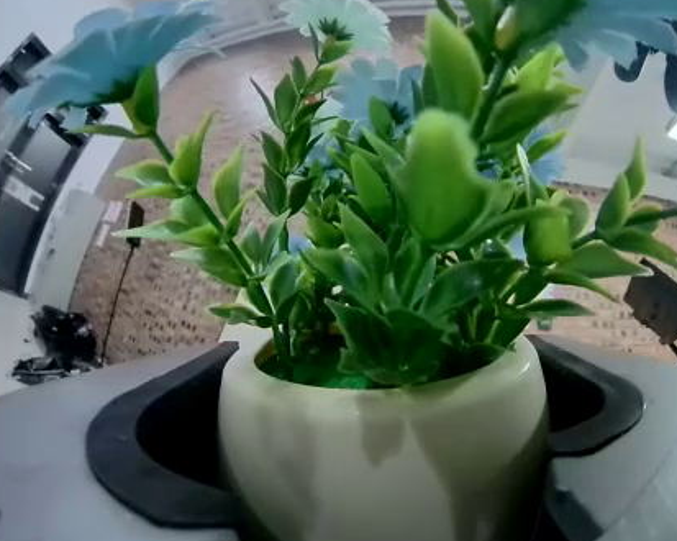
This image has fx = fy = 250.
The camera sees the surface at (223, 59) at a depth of 3311 mm.
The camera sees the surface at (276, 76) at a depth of 2638 mm.
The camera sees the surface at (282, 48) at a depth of 2880 mm.
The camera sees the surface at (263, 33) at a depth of 3271 mm.
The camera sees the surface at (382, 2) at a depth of 2580 mm.
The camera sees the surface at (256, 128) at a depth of 2388 mm.
